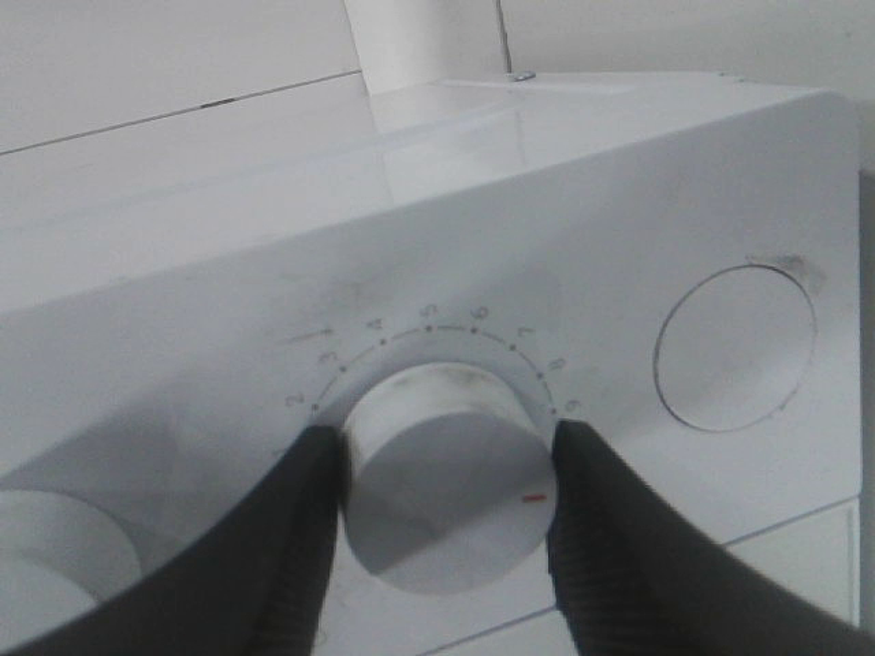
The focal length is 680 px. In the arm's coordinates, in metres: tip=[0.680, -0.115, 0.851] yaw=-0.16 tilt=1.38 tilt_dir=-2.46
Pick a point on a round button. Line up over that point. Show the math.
Round button: at (734, 349)
Spot straight below the gripper: (438, 478)
Gap right in the image ≈ -0.008 m (as if seen from straight overhead; perspective puts the point's pixel right of the landing spot)
Gap up in the image ≈ -0.004 m
Image right, in the arm's axes = (cos(yaw), sin(yaw)) = (cos(-0.16), sin(-0.16)) = (0.987, -0.159)
Image up, in the arm's axes = (-sin(yaw), cos(yaw)) = (0.159, 0.987)
Move = gap right × image right + gap up × image up = -0.008 × (0.987, -0.159) + (-0.004) × (0.159, 0.987) = (-0.009, -0.003) m
Target = tip + move = (0.680, -0.115) + (-0.009, -0.003) = (0.671, -0.118) m
Length of the move = √((-0.009)² + (-0.003)²) = 0.009 m
Lined up before the move (within 0.02 m)? 0.009 < 0.02, so yes
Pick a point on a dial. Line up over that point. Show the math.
Dial: at (440, 479)
Spot straight below the gripper: (438, 478)
Gap right in the image ≈ 0.002 m
Gap up in the image ≈ 0.013 m
Image right, in the arm's axes = (cos(yaw), sin(yaw)) = (cos(-0.16), sin(-0.16)) = (0.987, -0.159)
Image up, in the arm's axes = (-sin(yaw), cos(yaw)) = (0.159, 0.987)
Move = gap right × image right + gap up × image up = 0.002 × (0.987, -0.159) + 0.013 × (0.159, 0.987) = (0.004, 0.013) m
Target = tip + move = (0.680, -0.115) + (0.004, 0.013) = (0.684, -0.102) m
Length of the move = √(0.004² + 0.013²) = 0.014 m
Lined up before the move (within 0.02 m)? 0.014 < 0.02, so yes
